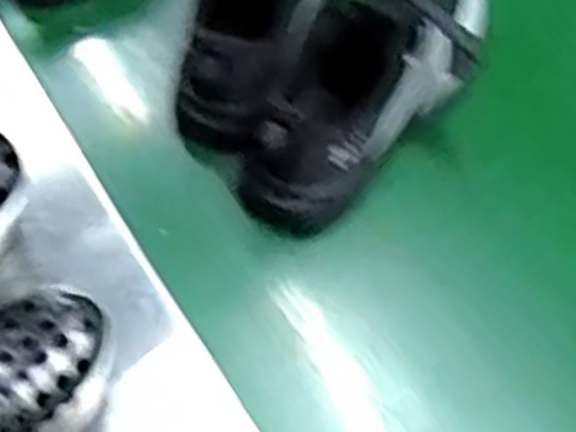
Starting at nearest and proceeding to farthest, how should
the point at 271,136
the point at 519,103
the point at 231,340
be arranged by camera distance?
the point at 271,136 → the point at 231,340 → the point at 519,103

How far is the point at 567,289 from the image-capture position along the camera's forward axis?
0.654m

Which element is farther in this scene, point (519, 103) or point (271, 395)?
point (519, 103)

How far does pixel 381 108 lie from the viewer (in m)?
0.654

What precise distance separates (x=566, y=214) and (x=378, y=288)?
132 mm

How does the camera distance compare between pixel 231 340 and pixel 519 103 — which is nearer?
pixel 231 340

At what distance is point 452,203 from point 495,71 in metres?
0.128

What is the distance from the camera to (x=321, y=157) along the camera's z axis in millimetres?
625

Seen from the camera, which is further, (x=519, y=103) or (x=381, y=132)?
(x=519, y=103)

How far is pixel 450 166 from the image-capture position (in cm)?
69.1

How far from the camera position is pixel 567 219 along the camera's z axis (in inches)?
26.87

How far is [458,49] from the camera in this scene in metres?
0.678

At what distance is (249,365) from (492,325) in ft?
0.498

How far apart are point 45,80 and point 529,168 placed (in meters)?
0.393

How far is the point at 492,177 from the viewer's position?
69.1 cm

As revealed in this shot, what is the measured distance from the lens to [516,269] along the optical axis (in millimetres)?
659

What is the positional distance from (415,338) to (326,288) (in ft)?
0.210

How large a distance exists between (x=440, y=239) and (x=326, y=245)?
0.235 feet

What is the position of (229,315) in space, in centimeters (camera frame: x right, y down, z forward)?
(-3.8, 6.4, 67.3)

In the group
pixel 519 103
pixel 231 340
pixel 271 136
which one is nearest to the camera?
pixel 271 136

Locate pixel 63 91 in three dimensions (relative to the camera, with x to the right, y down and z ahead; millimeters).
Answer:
(-184, -102, 839)

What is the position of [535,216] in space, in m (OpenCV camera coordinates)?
(0.157, 0.000, 0.679)

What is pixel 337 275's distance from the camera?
0.668m
